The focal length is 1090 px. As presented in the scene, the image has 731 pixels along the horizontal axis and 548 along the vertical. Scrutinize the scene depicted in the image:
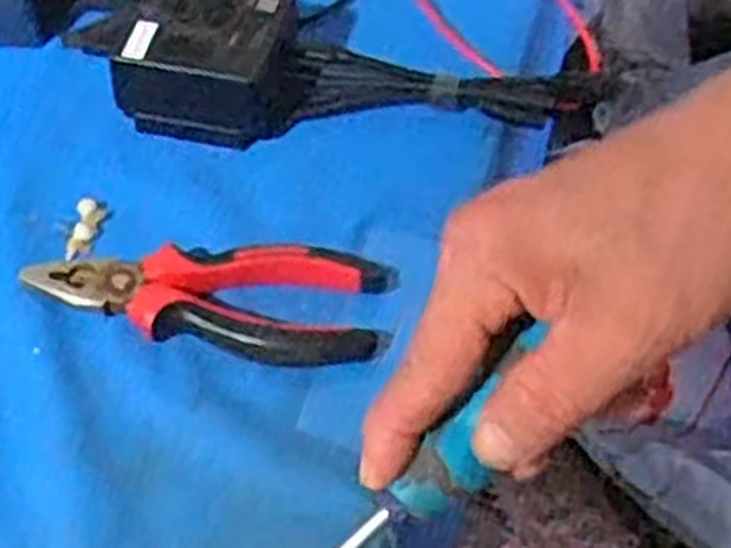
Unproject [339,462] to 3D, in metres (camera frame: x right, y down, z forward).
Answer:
(-0.011, 0.075, 0.432)

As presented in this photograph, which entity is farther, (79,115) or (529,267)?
(79,115)

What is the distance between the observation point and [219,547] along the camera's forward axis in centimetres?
40.8

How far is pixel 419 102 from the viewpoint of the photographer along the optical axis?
546mm

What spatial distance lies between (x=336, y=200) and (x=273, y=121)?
0.053m

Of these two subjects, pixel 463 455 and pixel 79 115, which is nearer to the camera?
pixel 463 455

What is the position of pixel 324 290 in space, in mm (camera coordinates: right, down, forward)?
(-19, 7, 484)

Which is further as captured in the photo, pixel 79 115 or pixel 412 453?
pixel 79 115

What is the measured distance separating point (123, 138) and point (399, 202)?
0.142 meters

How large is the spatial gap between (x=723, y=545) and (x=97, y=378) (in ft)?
2.189

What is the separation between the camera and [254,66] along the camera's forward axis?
1.718ft

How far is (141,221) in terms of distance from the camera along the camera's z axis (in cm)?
51.0

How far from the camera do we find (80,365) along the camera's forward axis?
0.461 meters

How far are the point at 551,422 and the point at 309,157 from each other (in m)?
0.256

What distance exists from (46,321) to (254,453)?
116 mm

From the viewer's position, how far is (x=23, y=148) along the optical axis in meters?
0.532

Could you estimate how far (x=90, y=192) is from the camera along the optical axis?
0.511 meters

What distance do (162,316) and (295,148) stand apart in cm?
11.9

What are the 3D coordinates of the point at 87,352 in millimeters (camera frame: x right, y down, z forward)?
(-122, 34, 464)

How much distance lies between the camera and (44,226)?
19.74 inches

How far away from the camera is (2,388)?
1.487ft
